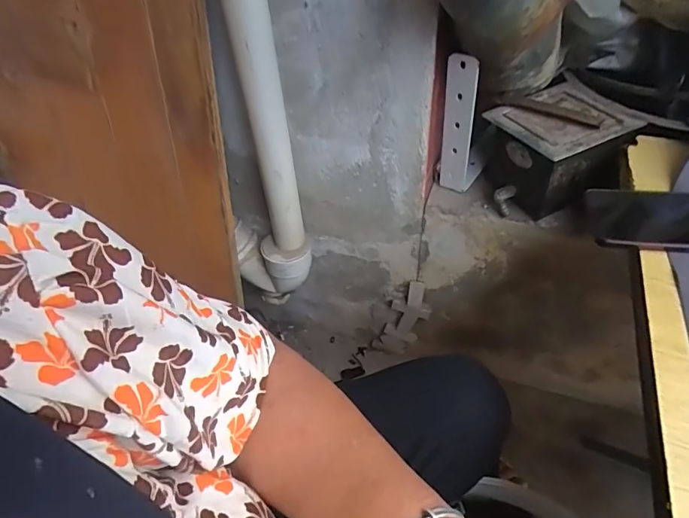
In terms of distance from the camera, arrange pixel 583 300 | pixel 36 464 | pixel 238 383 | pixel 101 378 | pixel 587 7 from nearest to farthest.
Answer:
1. pixel 36 464
2. pixel 101 378
3. pixel 238 383
4. pixel 587 7
5. pixel 583 300

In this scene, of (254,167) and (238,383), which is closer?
(238,383)

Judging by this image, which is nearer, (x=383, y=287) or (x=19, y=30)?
(x=19, y=30)

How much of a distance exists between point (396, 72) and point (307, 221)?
296mm

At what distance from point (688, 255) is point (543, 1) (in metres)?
0.269

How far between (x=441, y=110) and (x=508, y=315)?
1.216 ft

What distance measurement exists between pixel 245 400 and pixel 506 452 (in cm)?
67.2

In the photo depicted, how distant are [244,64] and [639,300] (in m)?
0.474

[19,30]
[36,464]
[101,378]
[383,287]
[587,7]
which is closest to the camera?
[36,464]

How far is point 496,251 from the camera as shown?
2.104ft

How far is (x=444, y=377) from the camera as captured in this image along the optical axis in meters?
0.424

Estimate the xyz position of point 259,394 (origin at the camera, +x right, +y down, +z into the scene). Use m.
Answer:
(-0.054, 0.086, 0.278)

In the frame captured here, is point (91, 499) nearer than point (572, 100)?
Yes

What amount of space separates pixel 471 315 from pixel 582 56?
42.3 cm

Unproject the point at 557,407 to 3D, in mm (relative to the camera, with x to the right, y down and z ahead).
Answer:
(399, 278, 821)

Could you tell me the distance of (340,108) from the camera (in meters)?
0.546

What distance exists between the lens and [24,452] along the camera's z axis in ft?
0.432

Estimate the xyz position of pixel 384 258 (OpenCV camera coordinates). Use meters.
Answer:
(0.067, -0.001, 0.730)

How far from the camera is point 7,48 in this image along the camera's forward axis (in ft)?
1.868

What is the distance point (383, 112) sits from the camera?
21.19 inches

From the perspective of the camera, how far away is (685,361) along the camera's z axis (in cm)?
34.0

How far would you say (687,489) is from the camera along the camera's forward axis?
0.284 metres

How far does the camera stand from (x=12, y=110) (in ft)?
2.099
